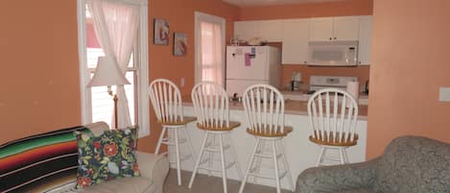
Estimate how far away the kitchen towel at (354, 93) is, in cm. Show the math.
Opposite edges: (357, 81), (357, 103)
Actual size: about 20.2 cm
Size in pixels = 103 - 81 = 22 px
Focal length: about 350 px
Distance from the camera = focal length * actual size / size in pixels = 350 * 20.2 / 22 = 321.4 cm
